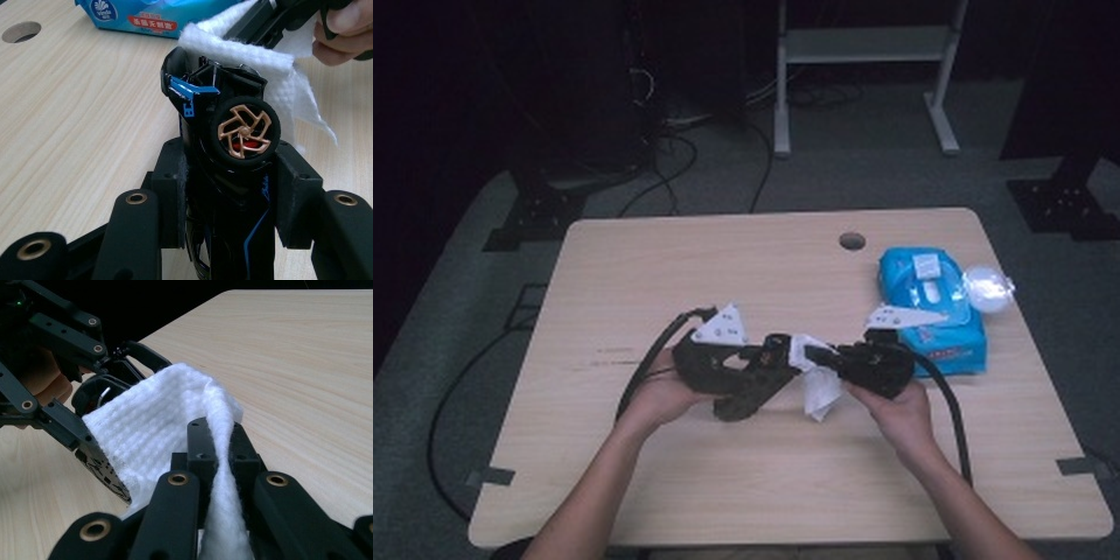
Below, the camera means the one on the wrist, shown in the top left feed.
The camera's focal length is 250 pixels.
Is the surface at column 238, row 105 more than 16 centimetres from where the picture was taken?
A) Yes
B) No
B
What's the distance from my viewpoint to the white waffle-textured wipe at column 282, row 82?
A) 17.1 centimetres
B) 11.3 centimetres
B
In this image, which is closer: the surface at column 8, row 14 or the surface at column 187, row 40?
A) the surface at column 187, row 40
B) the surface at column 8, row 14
A
